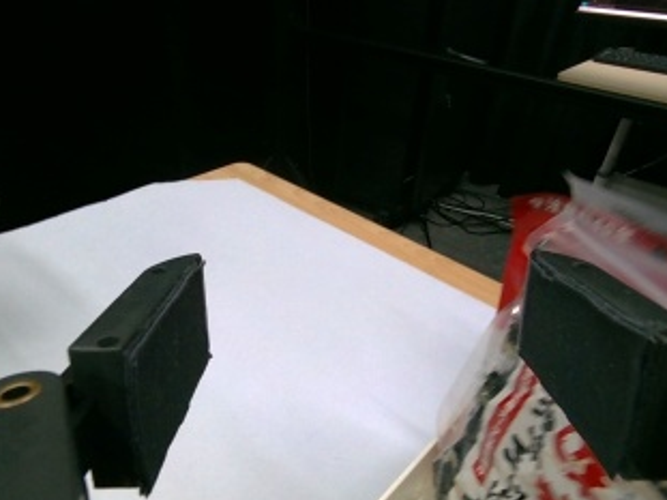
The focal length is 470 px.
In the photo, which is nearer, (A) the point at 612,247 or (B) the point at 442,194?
(A) the point at 612,247

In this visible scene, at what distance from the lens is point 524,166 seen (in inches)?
85.11

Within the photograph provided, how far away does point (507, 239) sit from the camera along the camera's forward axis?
77.43 inches

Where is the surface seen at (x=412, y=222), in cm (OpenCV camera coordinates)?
(34.1, -12.0, 202.3)

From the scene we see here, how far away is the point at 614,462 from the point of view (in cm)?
7.4

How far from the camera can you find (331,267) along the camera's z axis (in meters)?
0.551

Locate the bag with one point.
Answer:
[528,445]

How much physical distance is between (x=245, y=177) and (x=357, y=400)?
1.562ft

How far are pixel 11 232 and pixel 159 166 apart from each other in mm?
850

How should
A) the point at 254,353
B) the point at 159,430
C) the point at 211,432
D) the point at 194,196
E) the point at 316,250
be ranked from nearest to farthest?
the point at 159,430
the point at 211,432
the point at 254,353
the point at 316,250
the point at 194,196

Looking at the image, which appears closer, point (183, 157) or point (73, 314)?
point (73, 314)

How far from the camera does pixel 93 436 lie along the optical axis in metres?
0.065

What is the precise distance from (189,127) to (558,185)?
1620 millimetres

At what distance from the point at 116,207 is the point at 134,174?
748mm

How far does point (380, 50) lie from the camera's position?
127.1 cm

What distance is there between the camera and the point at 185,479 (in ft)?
1.064

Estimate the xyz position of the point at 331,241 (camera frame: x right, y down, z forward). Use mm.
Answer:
(-3, -11, 598)

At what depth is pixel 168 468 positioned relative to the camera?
331 mm
